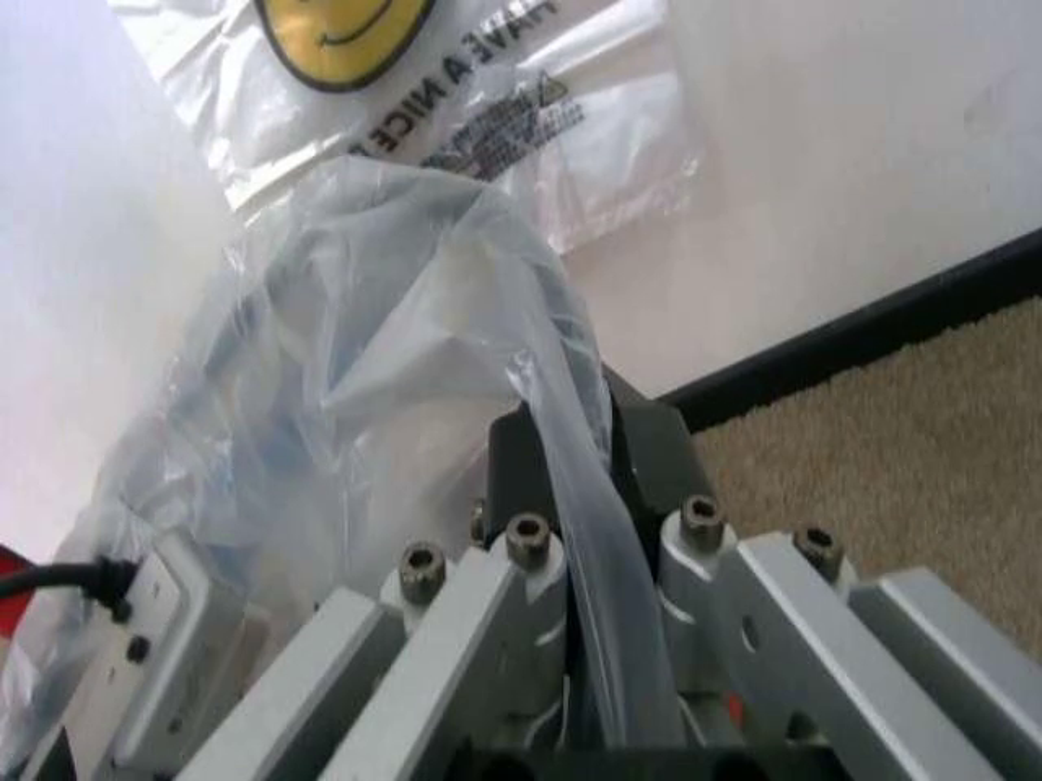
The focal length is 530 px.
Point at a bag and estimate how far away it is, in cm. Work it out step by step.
Location: (544, 98)
Edges: (188, 126), (689, 126)
Apparent size = 689 − 188 = 501 px
Actual size ≈ 33.3 cm
Distance from the camera = focal length × actual size ÷ apparent size = 530 × 33.3 ÷ 501 = 35.2 cm
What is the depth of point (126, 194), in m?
0.41
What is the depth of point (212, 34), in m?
0.33
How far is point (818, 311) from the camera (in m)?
0.45
